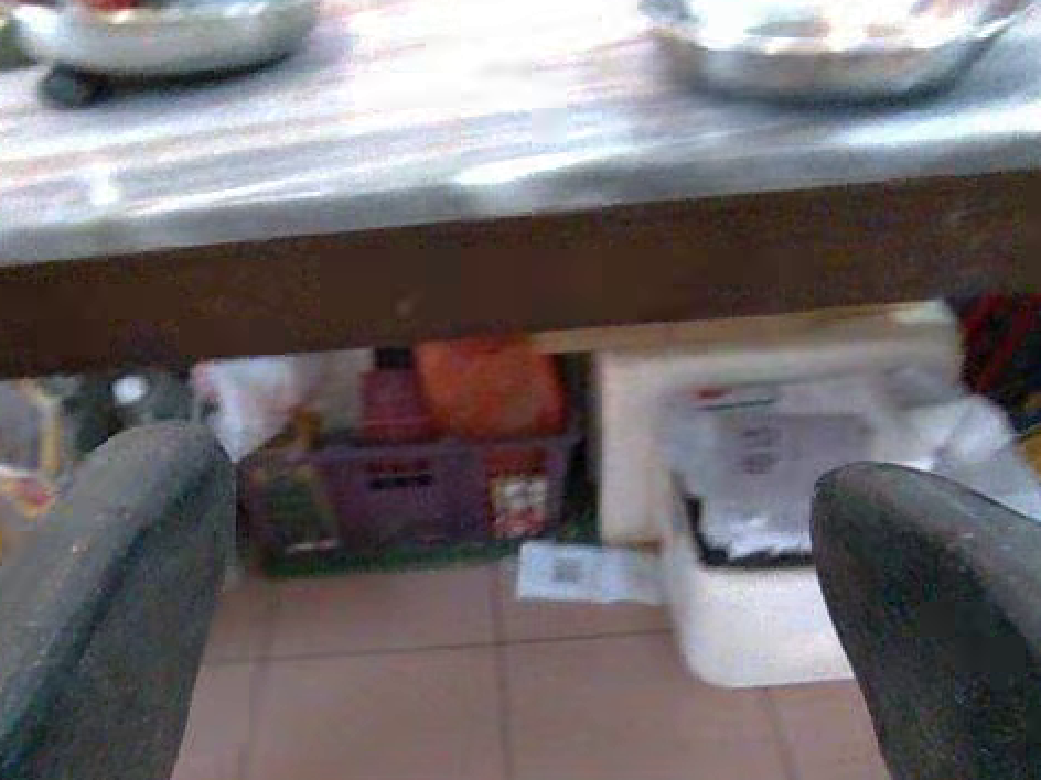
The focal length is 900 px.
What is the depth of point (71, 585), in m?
0.067
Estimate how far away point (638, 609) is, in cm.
108.3
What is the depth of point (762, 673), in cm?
97.4
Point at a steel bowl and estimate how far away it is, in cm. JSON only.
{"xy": [806, 5], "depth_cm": 43.0}
